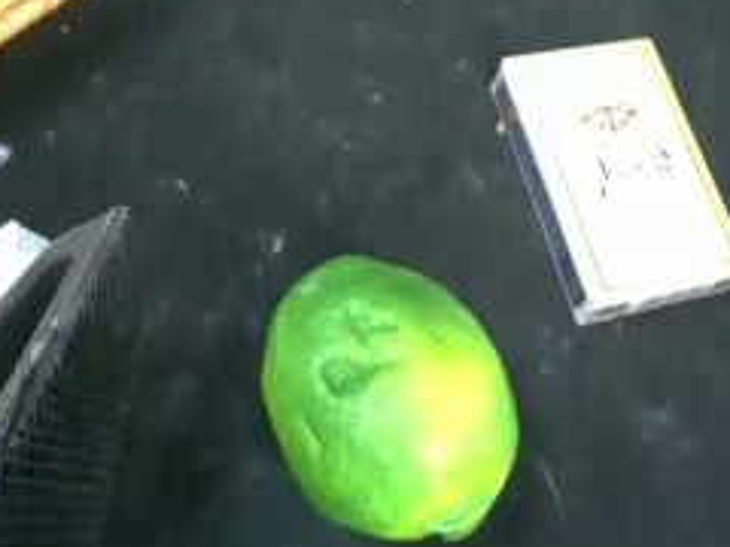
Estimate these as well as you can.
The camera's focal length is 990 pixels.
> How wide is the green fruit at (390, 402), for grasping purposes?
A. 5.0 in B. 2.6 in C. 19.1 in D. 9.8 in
B.
